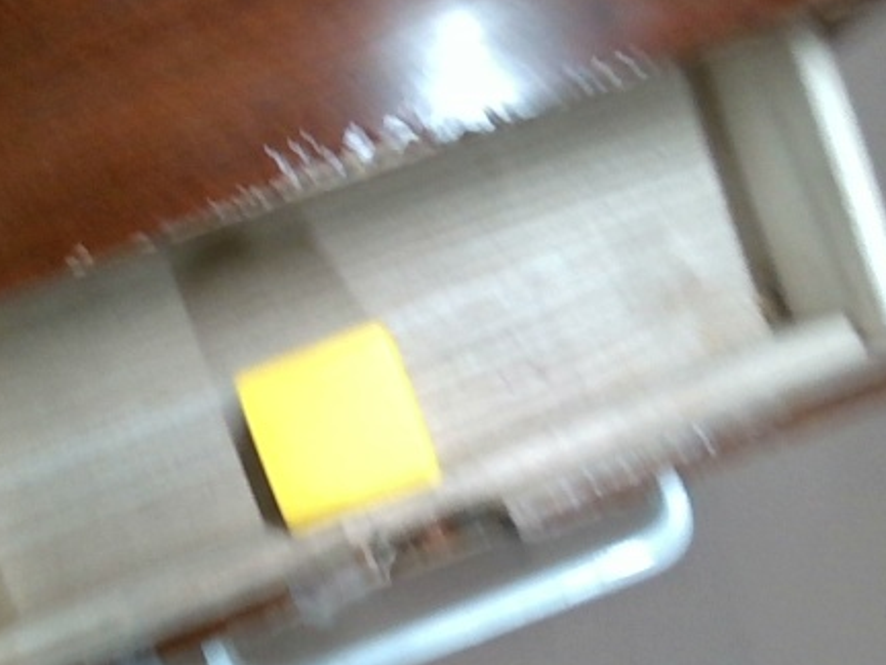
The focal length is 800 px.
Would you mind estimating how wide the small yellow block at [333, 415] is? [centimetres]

4.9 centimetres

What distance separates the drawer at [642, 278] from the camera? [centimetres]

28.1 centimetres

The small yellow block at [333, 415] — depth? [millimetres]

232 millimetres

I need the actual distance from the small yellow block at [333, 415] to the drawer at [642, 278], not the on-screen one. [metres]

0.127 metres

